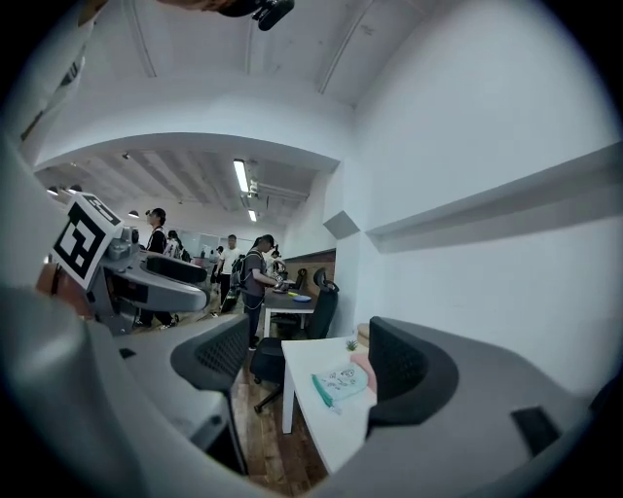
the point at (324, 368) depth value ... 0.505 m
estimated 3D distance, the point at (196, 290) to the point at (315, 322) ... 1.164 m
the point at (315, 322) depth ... 1.128 m
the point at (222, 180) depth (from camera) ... 3.624 m
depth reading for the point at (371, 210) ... 0.991 m
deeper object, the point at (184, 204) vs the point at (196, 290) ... the point at (184, 204)
